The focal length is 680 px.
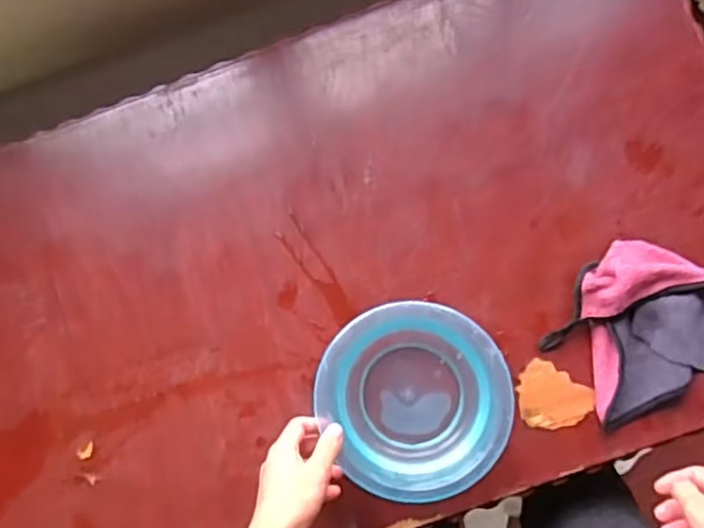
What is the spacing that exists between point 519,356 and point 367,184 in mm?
260

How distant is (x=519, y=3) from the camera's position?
0.795m

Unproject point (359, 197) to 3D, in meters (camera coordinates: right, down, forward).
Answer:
(0.007, -0.077, 0.794)

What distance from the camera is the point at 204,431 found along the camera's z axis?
782 millimetres

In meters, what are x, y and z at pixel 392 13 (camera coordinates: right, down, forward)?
(0.046, -0.296, 0.816)

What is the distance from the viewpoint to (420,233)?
789mm

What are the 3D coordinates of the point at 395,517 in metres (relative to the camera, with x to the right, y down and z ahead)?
(0.047, 0.284, 0.768)

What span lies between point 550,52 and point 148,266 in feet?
1.733

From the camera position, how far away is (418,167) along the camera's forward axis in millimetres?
794

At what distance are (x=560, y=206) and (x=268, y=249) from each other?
337 mm

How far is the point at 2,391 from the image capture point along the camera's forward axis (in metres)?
0.795

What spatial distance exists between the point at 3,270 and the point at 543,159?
2.110ft

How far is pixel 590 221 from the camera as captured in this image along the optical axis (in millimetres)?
782

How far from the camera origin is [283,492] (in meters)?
0.623

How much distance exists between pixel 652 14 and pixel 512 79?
0.176m

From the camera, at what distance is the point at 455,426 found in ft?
2.452

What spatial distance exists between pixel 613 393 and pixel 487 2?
46.3 centimetres

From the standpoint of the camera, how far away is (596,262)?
75.0 centimetres
